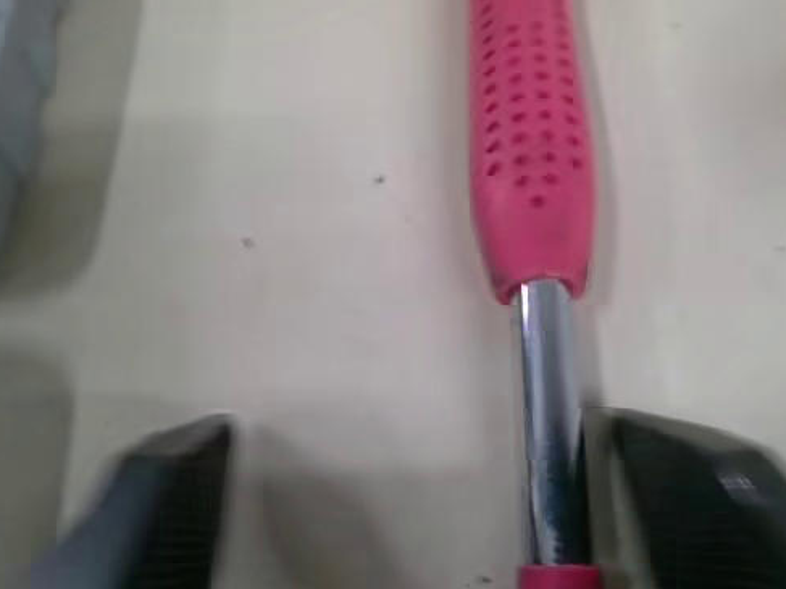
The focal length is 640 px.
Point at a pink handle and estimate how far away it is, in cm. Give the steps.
Location: (530, 131)
Endpoints: (472, 149), (589, 149)
Apparent size = 589 − 472 = 117 px
Actual size ≈ 2.0 cm
Distance from the camera = focal length × actual size / apparent size = 640 × 2.0 / 117 = 10.9 cm
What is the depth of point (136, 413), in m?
0.107
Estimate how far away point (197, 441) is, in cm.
8.3
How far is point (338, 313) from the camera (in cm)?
11.3
